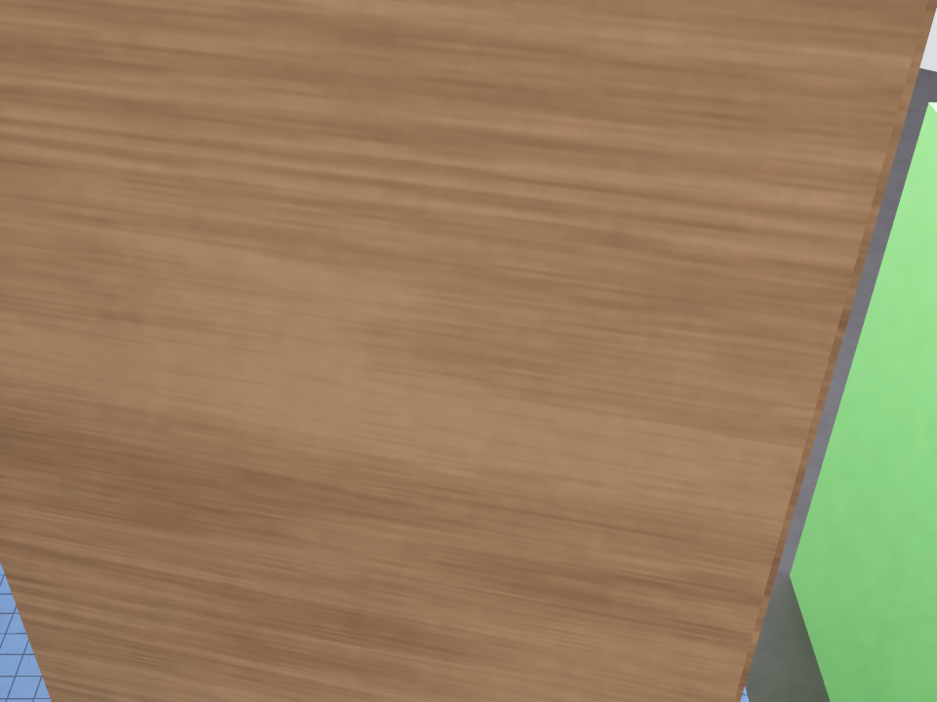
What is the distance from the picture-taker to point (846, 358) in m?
2.162

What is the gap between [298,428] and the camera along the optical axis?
31.8 cm

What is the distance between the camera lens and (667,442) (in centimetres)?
29.0

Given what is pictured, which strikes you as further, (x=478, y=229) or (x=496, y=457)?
(x=496, y=457)

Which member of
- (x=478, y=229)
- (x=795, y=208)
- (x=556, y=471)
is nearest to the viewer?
(x=795, y=208)

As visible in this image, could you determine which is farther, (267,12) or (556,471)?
(556,471)

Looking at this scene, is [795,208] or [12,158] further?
[12,158]

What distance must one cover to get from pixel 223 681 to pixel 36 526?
0.091 m

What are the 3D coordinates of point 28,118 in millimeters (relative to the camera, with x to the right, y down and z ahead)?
(-110, -58, 273)

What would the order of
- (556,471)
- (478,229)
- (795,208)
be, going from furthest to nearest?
(556,471), (478,229), (795,208)

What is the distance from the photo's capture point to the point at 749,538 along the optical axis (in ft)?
0.998

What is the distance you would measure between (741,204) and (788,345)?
0.040 metres

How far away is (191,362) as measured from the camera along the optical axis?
312mm

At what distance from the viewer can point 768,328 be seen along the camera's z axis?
0.858 ft

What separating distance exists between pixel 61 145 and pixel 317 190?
68mm

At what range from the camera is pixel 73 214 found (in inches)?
11.38

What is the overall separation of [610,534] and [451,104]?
13.7 centimetres

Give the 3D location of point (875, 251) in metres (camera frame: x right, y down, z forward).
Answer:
(0.923, -0.227, 2.479)

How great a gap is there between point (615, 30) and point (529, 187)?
0.042 metres

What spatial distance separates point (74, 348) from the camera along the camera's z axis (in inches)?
12.56

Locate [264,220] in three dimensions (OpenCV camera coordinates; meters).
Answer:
(-0.051, -0.033, 0.276)

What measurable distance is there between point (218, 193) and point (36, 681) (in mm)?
589

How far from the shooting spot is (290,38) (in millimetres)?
244
